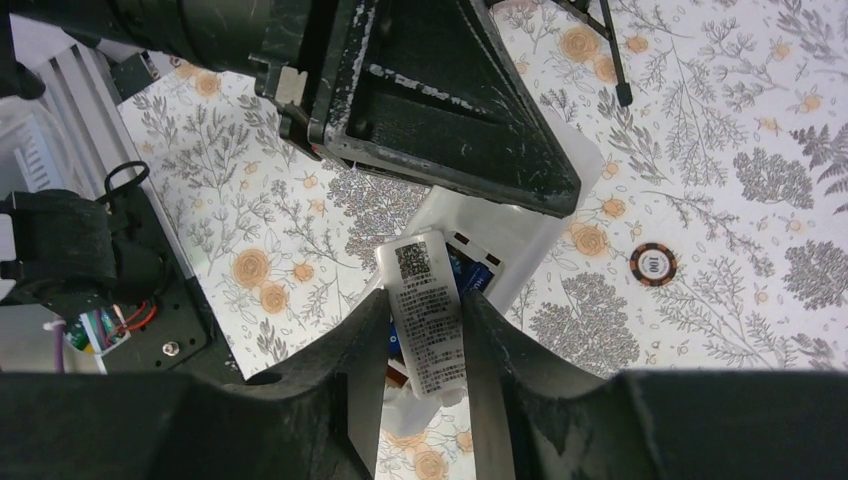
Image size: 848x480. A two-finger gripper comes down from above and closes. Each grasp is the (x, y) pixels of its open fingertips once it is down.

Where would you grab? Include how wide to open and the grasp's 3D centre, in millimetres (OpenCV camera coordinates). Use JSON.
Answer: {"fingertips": [[601, 78], [627, 67]], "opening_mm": 27, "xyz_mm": [181, -167, 417]}

